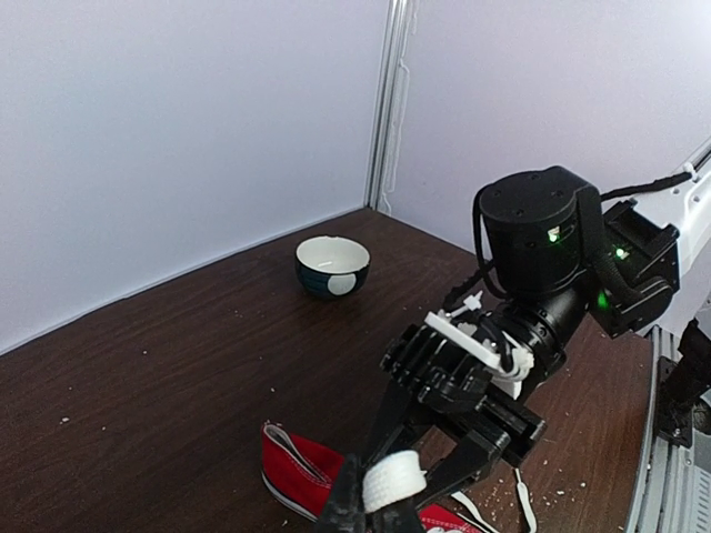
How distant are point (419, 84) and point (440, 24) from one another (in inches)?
5.92

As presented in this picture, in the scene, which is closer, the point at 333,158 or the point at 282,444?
the point at 282,444

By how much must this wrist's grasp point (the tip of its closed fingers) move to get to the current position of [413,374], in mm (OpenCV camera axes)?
(17, -16, 44)

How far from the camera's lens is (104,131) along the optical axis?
397mm

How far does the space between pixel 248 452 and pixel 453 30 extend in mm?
829

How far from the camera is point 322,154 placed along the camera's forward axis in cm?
75.2

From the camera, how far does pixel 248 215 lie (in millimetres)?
664

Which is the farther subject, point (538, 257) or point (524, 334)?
point (524, 334)

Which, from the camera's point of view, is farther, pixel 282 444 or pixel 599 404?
pixel 599 404

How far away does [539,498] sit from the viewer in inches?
12.12

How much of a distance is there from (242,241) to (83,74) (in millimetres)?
413

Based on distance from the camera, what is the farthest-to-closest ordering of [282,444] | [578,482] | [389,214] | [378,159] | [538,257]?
[389,214]
[378,159]
[578,482]
[282,444]
[538,257]

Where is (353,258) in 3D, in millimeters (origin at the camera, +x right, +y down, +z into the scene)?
(-17, -30, 576)

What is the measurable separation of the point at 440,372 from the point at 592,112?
0.66m

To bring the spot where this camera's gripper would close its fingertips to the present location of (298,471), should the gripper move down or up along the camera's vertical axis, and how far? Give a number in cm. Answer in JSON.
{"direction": "down", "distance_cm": 9.7}

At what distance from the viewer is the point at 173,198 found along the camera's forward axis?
1.732 feet

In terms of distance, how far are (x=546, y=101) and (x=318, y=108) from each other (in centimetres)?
44.6

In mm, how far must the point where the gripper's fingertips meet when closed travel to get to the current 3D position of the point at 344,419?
306

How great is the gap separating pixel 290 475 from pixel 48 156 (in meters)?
0.48

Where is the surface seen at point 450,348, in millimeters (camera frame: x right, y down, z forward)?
(32, 26, 136)

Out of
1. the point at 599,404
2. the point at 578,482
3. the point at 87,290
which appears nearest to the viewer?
the point at 578,482

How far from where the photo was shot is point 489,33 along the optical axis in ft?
2.02

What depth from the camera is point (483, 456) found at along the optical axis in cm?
17.0

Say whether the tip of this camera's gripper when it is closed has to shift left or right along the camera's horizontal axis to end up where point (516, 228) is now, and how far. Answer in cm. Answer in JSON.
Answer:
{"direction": "right", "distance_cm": 7.7}

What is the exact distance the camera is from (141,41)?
1.236 feet

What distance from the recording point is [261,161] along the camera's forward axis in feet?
2.09

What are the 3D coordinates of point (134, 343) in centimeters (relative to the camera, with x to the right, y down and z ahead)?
(-30.3, 8.7, 42.3)
